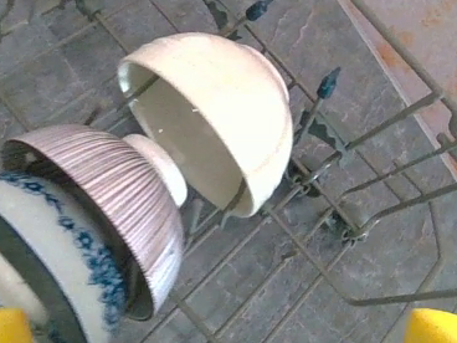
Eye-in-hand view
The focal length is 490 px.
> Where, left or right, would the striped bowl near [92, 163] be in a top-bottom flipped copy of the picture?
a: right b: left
b
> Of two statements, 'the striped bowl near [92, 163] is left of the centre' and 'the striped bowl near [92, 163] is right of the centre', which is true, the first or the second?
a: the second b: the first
b
